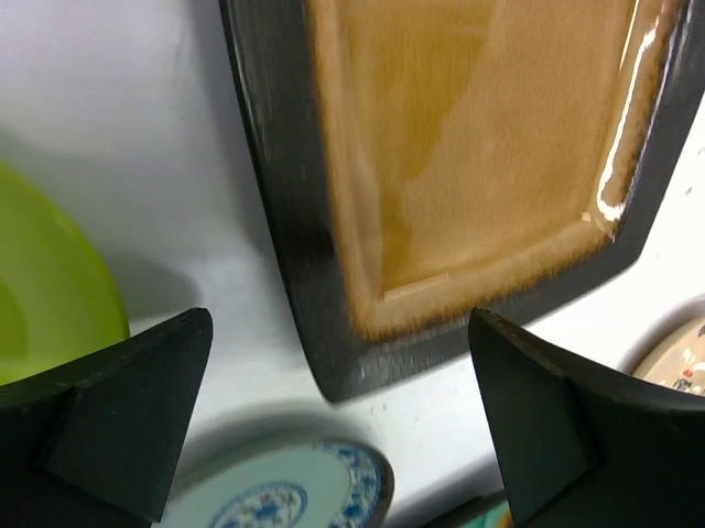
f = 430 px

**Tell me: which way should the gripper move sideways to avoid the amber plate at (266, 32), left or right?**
Right.

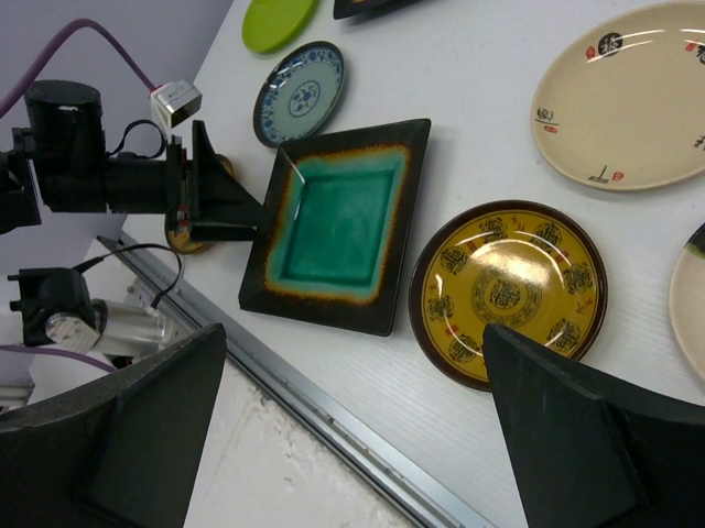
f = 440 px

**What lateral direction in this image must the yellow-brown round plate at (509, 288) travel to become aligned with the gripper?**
Left.

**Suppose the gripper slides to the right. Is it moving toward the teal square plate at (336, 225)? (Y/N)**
N.

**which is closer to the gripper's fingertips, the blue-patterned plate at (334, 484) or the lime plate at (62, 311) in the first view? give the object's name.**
The lime plate.

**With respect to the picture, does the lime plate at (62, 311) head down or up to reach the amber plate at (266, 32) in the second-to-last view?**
Up.

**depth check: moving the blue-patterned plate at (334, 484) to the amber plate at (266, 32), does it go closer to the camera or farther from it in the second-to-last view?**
Closer.

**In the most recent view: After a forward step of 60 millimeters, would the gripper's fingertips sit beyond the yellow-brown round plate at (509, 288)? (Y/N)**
N.

